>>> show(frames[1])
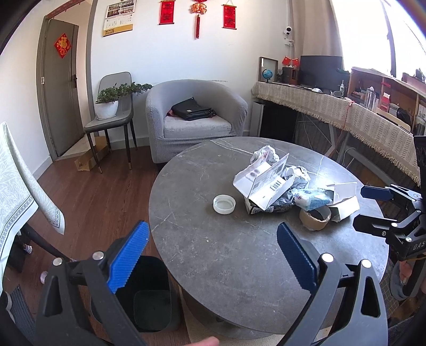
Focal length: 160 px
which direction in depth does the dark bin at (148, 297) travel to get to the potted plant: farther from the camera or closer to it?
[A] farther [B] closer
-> [A] farther
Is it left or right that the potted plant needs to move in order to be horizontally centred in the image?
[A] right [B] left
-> [A] right
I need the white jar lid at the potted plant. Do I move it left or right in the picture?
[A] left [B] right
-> [A] left
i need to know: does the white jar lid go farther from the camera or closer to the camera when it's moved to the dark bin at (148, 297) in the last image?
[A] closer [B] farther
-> [B] farther
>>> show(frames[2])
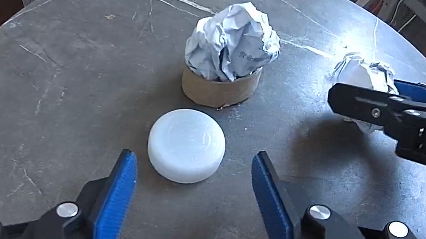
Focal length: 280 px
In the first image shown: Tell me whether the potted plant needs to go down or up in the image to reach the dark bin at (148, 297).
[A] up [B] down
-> [B] down
